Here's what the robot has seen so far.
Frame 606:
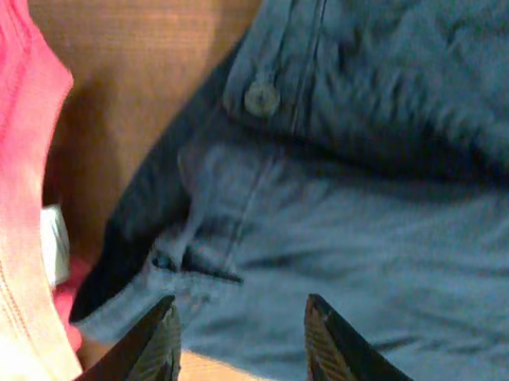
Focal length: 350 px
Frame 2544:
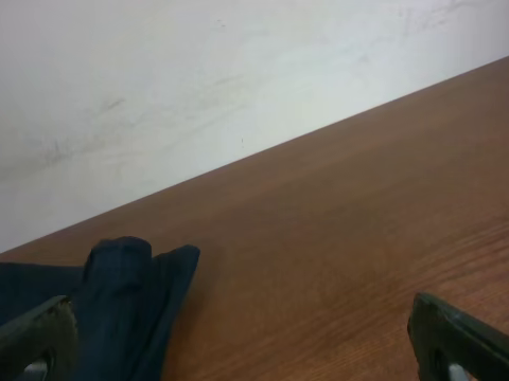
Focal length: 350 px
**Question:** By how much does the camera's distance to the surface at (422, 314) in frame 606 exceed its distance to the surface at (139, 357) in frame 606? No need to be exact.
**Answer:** 16 cm

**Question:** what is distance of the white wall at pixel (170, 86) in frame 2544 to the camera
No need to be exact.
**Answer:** 56 cm

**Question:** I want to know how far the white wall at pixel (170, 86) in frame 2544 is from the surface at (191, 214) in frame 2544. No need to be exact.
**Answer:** 22 cm

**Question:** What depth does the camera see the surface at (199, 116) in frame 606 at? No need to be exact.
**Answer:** 18 cm

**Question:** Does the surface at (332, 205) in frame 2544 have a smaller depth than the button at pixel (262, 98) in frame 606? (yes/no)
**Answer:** no

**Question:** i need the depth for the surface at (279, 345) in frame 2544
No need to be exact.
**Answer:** 29 cm

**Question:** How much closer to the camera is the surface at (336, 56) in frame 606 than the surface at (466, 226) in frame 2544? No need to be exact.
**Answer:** 16 cm

